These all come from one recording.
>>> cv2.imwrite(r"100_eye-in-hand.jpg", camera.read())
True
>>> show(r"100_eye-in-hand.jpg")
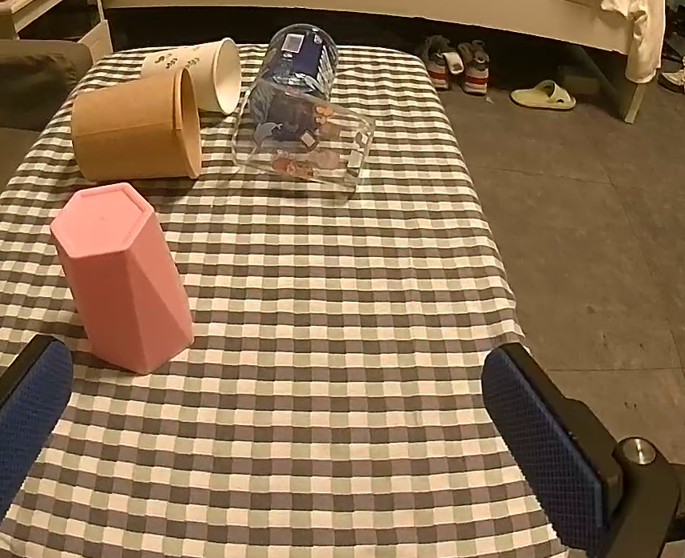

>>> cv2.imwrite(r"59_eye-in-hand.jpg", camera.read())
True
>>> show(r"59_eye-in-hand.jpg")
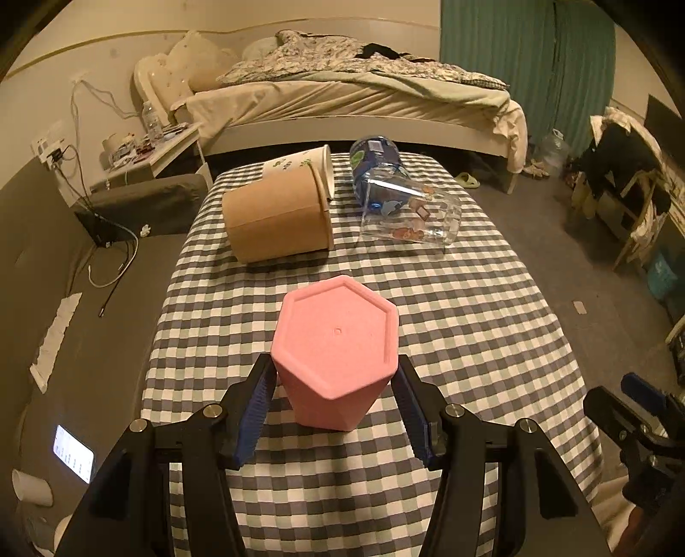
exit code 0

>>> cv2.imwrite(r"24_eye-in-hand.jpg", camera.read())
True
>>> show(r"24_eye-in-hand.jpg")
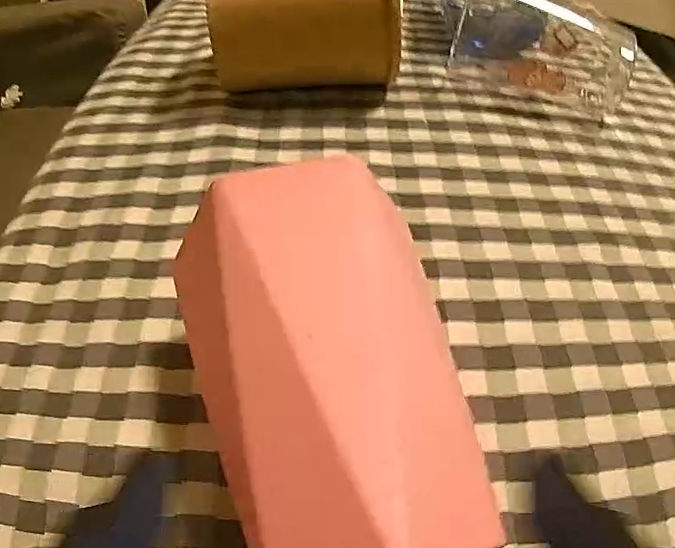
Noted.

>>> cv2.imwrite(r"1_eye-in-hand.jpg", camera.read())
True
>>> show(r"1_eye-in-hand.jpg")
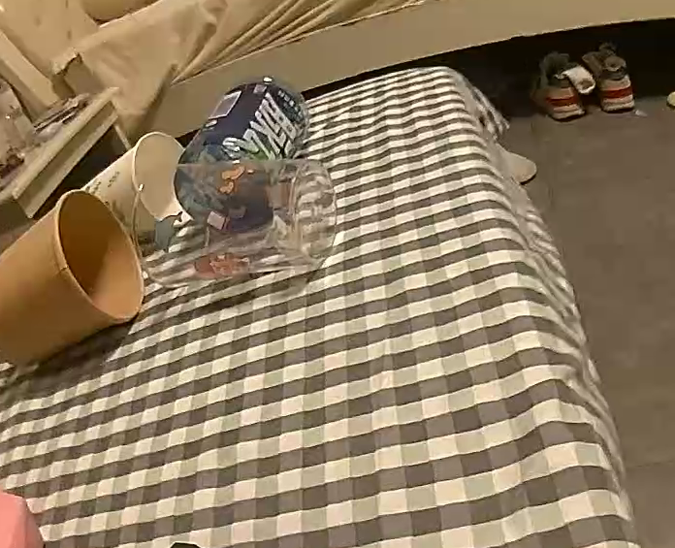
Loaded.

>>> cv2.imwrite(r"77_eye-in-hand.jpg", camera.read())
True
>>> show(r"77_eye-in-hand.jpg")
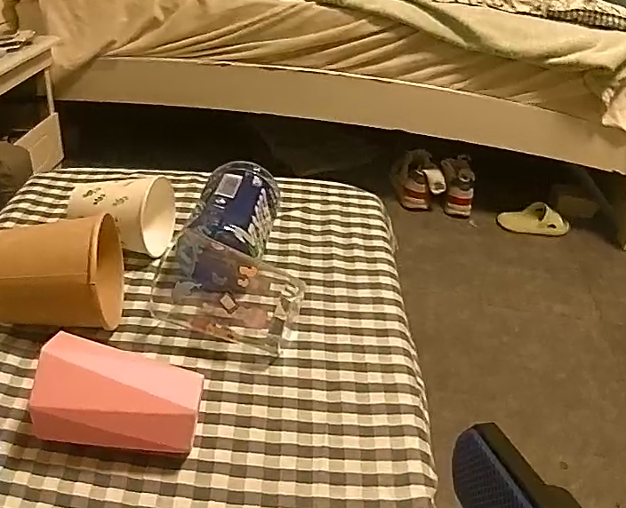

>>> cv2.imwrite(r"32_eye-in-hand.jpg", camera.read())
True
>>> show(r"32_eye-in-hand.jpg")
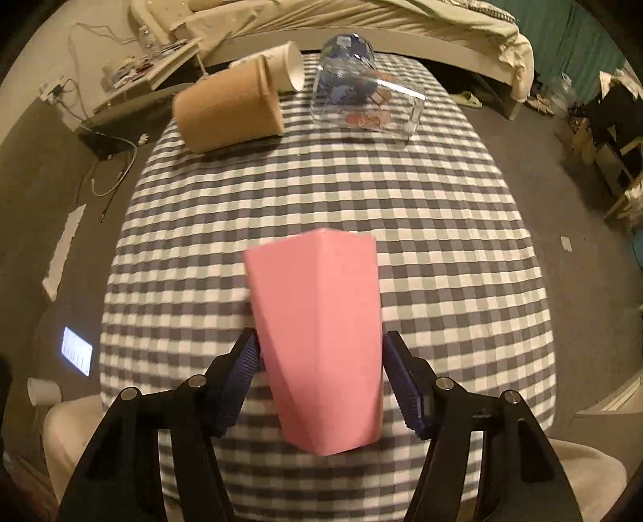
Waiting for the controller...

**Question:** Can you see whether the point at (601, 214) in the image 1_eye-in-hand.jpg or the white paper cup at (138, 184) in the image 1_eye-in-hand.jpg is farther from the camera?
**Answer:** The point at (601, 214) in the image 1_eye-in-hand.jpg

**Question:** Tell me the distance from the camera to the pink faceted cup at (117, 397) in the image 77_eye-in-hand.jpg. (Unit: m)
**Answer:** 0.283 m

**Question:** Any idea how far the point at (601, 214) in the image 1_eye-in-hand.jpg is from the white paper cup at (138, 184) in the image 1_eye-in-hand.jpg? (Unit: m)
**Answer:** 0.912 m

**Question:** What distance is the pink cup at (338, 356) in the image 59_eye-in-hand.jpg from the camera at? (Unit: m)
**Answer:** 0.092 m

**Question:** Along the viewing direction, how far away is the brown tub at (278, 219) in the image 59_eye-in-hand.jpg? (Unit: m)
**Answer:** 0.205 m

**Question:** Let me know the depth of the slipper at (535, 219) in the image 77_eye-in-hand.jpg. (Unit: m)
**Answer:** 1.581 m

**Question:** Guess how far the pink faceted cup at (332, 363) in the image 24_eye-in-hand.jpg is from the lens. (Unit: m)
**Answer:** 0.102 m

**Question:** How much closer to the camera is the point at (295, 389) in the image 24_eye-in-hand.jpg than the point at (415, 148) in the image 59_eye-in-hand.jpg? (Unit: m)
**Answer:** 1.249 m

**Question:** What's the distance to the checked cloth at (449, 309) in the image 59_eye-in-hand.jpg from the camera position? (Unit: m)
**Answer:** 0.215 m

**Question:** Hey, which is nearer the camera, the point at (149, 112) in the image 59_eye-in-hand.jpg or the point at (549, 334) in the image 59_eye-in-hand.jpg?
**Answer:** The point at (549, 334) in the image 59_eye-in-hand.jpg

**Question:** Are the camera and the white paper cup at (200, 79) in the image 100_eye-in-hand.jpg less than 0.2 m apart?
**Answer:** No

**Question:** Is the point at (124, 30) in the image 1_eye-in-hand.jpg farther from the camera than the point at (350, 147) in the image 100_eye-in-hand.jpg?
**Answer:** Yes

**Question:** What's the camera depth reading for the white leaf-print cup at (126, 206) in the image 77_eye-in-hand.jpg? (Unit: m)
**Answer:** 0.431 m

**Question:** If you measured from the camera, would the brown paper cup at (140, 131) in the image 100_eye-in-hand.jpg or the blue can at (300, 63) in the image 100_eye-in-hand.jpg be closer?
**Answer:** The brown paper cup

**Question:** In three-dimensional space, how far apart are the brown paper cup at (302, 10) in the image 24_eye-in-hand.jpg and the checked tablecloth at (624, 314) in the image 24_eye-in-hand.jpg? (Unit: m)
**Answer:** 0.186 m

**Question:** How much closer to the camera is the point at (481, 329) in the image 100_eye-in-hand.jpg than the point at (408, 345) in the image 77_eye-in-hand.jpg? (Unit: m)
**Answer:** 0.115 m

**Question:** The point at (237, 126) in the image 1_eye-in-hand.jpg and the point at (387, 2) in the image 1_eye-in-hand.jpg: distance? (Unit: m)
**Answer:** 1.063 m

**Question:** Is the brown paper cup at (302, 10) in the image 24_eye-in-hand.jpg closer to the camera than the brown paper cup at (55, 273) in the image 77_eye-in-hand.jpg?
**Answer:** Yes

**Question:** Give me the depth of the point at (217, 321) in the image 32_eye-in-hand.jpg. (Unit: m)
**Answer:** 0.157 m

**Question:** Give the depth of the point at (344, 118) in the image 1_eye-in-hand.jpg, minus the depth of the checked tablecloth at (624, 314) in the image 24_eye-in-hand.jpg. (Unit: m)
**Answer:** 0.290 m

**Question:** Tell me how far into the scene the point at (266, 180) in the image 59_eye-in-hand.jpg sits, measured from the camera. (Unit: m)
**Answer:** 0.213 m

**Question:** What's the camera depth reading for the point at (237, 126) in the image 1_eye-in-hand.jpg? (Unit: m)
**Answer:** 0.364 m

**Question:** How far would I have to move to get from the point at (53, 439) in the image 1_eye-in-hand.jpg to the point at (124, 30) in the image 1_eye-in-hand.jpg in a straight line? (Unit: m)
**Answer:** 1.393 m

